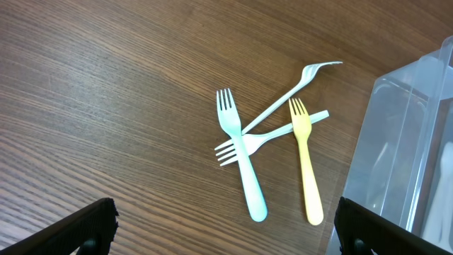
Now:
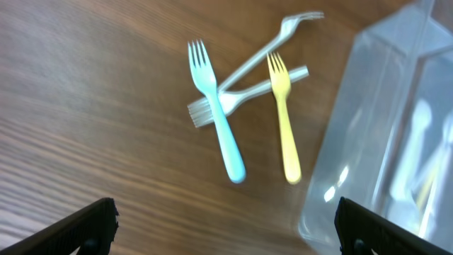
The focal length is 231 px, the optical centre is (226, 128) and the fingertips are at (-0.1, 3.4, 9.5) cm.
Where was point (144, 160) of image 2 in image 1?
[170, 196]
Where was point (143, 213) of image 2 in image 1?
[167, 249]
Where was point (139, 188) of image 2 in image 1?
[165, 222]
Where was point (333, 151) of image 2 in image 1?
[356, 192]
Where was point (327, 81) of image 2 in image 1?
[347, 122]
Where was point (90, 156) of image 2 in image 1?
[123, 190]
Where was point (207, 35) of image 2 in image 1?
[233, 81]
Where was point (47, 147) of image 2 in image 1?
[87, 181]
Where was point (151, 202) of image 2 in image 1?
[175, 237]
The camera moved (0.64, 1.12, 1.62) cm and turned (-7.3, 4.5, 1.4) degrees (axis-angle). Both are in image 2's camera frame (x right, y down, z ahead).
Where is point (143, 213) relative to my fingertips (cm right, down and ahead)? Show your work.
Same point in image 1: (167, 249)
Lens distortion: small
With the camera's turn undone = (167, 249) rotated by (7.3, -4.5, -1.4) degrees = (154, 217)
Disparity in x = 154 - 143 = 11 px
Pixels from centre = 154 - 226 = -72 px
Depth = (focal length * move right - pixels from centre * move ahead) / disparity = (231 * 0.64 - (-72) * 1.62) / 11 = (147.84 - (-116.64)) / 11 = 264.48 / 11 = 24.0 cm
Right of the camera ~ -8.8 cm
Down from the camera ~ 9.0 cm
Offset = (right, down, depth) - fingertips = (-8.8, 9.0, 24.0) - (-0.1, 3.4, 9.5) = (-8.7, 5.6, 14.5) cm
Is that point where the fingertips would close? no
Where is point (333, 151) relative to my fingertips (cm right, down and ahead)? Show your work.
Same point in image 1: (356, 192)
Lens distortion: small
With the camera's turn undone = (356, 192) rotated by (7.3, -4.5, -1.4) degrees = (331, 157)
Disparity in y = 157 - 151 = 6 px, too small to triangulate
Depth ~ 30.6 cm
Right of the camera = (x - centre x) * depth / focal length = (333 - 226) * 30.6 / 231 = 14.2 cm
Down from the camera = (y - centre y) * depth / focal length = (151 - 128) * 30.6 / 231 = 3.0 cm
Offset = (right, down, depth) - fingertips = (14.2, 3.0, 30.6) - (-0.1, 3.4, 9.5) = (14.3, -0.4, 21.1) cm
Is that point where the fingertips would close? no
